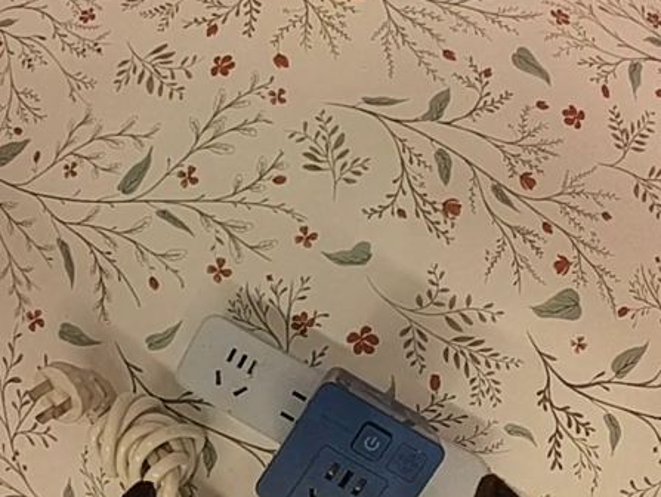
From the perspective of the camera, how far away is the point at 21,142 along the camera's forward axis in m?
0.312

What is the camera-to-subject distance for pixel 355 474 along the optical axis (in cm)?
18.8

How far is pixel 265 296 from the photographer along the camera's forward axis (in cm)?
28.9

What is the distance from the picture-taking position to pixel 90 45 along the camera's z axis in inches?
12.71

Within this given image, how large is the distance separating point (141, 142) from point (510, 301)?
0.251m

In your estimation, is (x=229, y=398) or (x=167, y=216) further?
(x=167, y=216)

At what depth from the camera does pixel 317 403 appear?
7.67 inches

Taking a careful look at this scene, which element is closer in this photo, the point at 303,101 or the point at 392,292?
the point at 392,292

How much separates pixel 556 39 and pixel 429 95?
0.110 meters

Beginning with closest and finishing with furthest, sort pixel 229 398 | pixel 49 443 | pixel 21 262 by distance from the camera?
pixel 229 398 < pixel 49 443 < pixel 21 262

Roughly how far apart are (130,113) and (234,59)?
0.078m

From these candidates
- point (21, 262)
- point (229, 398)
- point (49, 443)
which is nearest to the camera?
point (229, 398)

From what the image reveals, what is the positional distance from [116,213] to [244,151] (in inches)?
3.60

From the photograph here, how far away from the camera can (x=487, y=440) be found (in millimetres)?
272

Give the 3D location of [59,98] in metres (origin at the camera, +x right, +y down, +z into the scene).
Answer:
(-0.194, -0.109, 0.316)

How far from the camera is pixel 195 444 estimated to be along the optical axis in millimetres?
264

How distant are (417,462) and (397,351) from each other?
9.9 centimetres

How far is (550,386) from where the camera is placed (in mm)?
275

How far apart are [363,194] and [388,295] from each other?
0.061 metres

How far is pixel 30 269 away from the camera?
0.973ft

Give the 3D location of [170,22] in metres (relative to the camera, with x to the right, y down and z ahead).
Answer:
(-0.113, -0.161, 0.323)

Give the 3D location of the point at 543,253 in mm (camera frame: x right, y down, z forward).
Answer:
(129, 3, 288)

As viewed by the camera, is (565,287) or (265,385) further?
(565,287)
